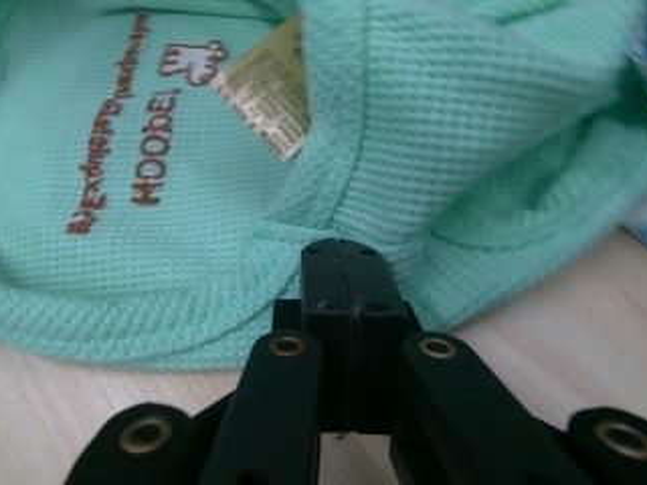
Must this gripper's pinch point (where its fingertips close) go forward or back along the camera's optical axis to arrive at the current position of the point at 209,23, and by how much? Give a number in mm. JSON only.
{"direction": "forward", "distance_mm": 47}

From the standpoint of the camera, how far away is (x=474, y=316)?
0.304ft

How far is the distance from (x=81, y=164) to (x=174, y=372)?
2.92 inches

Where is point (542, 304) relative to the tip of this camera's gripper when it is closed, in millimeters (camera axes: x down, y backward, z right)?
(9, 0, 53)

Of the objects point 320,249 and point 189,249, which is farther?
point 189,249

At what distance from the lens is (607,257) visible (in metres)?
0.117

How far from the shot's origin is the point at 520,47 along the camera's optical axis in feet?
0.239

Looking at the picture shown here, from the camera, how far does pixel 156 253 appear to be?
12.1cm

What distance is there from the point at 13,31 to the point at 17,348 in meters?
0.120

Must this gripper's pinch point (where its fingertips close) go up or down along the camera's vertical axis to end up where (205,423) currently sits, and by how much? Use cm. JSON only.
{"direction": "down", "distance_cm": 1.9}

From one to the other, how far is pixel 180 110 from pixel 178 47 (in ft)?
0.096

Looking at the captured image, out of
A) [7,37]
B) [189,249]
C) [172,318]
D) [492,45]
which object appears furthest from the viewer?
[7,37]

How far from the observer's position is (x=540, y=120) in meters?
0.081

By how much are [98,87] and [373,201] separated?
4.66 inches

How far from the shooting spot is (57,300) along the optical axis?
0.093 m

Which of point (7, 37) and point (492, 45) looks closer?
point (492, 45)

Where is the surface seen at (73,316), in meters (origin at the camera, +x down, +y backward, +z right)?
(0.016, -0.093, -0.055)

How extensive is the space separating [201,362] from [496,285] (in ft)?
0.205

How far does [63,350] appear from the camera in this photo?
0.107 m

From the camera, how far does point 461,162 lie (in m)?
0.082

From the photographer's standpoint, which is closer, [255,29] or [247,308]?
[247,308]

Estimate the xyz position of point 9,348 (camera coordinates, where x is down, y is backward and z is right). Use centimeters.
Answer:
(2.9, -11.3, -8.6)

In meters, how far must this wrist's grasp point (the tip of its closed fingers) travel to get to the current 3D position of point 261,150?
0.046

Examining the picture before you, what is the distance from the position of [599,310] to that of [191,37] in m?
0.154

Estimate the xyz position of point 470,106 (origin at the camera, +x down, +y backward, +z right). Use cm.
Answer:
(-2.3, -7.7, 2.5)

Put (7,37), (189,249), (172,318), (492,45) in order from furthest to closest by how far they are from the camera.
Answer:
(7,37) → (189,249) → (172,318) → (492,45)

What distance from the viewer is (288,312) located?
8.2cm
